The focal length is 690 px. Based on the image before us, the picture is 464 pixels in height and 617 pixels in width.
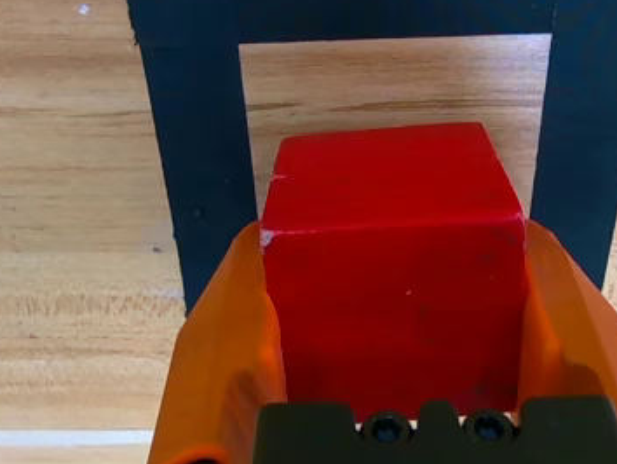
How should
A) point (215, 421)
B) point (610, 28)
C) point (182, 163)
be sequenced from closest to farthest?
point (215, 421), point (610, 28), point (182, 163)

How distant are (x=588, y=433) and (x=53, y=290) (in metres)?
0.136

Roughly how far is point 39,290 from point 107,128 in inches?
1.96

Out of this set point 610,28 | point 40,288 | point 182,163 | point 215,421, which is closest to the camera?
point 215,421

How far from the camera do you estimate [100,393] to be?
0.628ft

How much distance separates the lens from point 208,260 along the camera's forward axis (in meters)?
0.166

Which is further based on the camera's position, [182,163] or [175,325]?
[175,325]

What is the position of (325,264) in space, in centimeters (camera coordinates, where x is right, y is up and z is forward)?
(0.3, -0.5, 10.9)

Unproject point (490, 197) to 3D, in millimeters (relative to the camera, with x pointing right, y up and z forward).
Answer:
(29, 5, 108)

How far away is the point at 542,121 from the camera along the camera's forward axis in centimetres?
14.1

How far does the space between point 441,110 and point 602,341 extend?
6.2 centimetres

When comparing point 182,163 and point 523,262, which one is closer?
point 523,262

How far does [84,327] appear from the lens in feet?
0.588

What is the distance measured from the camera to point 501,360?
0.116m

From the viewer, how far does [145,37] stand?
0.452 feet

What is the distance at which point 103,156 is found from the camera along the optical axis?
153mm

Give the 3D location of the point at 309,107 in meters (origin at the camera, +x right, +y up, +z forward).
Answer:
(0.000, 0.026, 0.143)

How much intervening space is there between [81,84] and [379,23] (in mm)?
63

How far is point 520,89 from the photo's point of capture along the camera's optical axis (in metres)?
0.138

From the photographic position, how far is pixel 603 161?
0.145 metres

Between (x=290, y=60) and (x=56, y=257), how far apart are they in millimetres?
76

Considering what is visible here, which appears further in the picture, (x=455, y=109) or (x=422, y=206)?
(x=455, y=109)
